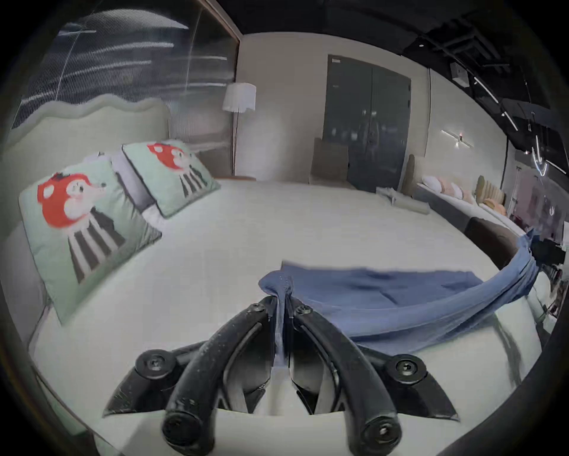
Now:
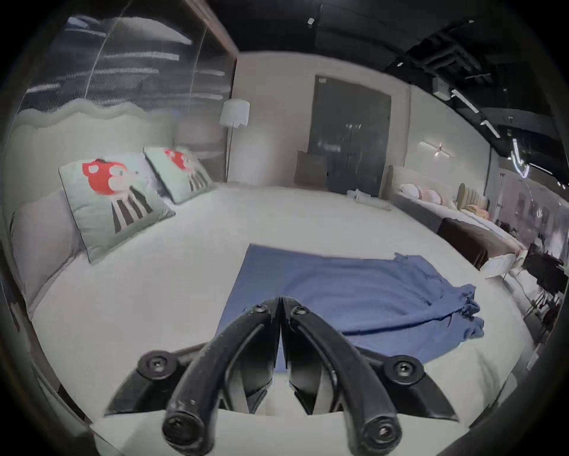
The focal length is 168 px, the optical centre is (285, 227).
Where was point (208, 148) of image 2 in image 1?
[209, 139]
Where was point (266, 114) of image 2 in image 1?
[275, 98]
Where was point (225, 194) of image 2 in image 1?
[229, 197]
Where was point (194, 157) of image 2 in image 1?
[190, 151]
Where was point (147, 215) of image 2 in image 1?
[117, 249]
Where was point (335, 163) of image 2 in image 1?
[354, 152]
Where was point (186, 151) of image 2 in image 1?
[180, 144]
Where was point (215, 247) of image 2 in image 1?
[213, 315]
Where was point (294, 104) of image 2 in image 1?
[306, 88]
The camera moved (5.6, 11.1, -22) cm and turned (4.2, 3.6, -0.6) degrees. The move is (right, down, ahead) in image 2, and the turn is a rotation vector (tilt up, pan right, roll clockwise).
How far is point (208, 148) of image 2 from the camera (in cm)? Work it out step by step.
Same point in image 1: (209, 139)
Lens distortion: too large to triangulate
Depth by eye ~ 193.8 cm
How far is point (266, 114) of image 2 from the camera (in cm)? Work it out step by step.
Same point in image 1: (275, 98)
Lens distortion: too large to triangulate
Depth by eye ~ 234.6 cm
